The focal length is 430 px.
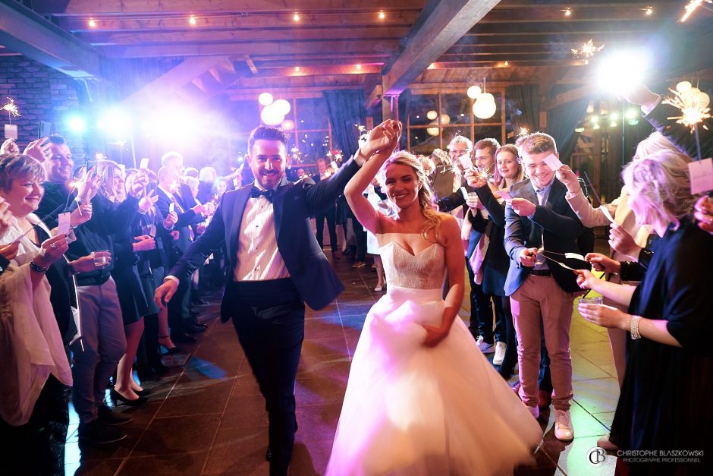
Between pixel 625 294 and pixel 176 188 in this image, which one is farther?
pixel 176 188

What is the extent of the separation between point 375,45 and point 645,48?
4.77 metres

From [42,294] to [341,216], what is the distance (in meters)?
7.58

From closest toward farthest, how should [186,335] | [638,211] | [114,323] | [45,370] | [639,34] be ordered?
[638,211]
[45,370]
[114,323]
[186,335]
[639,34]

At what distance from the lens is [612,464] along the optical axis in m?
2.36

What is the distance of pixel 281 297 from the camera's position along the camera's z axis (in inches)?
91.9

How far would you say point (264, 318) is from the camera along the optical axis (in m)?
2.31

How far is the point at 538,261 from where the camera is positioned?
8.51 ft

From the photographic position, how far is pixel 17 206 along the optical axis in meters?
2.16

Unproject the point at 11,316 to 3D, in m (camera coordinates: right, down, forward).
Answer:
(-1.53, 0.35, 1.91)

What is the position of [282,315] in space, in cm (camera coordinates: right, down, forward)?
(-40, 41, 231)

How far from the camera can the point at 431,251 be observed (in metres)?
2.12

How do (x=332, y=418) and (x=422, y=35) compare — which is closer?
(x=332, y=418)

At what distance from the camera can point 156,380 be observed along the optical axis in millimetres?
3773

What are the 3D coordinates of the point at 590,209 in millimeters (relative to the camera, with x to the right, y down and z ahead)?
(1388, -171, 2564)

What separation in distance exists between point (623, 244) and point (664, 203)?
0.66 metres

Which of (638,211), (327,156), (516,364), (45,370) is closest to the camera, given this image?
(638,211)

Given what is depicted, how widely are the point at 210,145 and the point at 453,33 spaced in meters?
8.39

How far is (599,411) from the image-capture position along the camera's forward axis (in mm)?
2873

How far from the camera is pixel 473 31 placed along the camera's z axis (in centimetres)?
690

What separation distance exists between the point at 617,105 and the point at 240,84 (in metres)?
9.48

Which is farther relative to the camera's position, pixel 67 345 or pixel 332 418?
pixel 332 418

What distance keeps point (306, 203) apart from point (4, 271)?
1.41 meters
